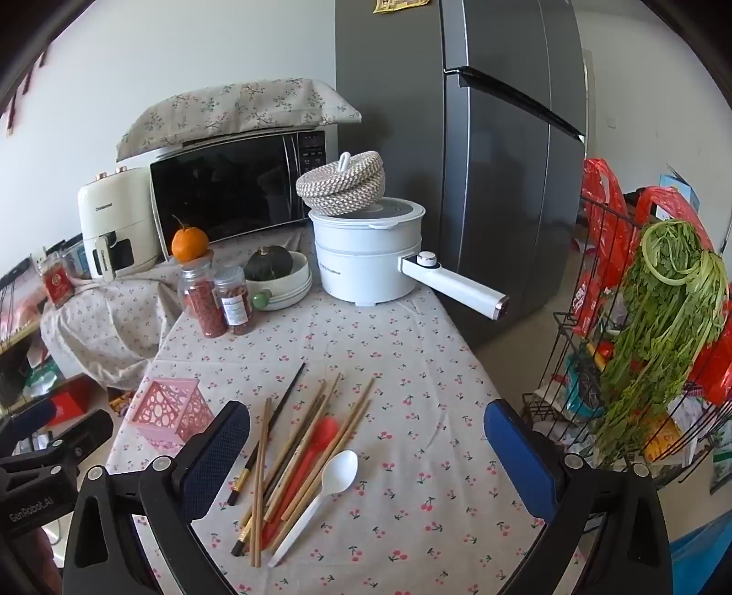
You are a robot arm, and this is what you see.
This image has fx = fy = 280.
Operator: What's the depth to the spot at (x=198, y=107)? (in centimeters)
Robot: 39.5 cm.
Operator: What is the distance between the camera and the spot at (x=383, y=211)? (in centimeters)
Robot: 52.4 cm.
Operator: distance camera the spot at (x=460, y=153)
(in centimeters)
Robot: 49.7 cm.
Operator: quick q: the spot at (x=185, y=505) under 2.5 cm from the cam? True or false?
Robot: False.
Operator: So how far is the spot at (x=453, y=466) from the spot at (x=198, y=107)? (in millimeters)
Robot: 796 mm.
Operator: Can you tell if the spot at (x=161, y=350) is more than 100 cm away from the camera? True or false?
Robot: False.
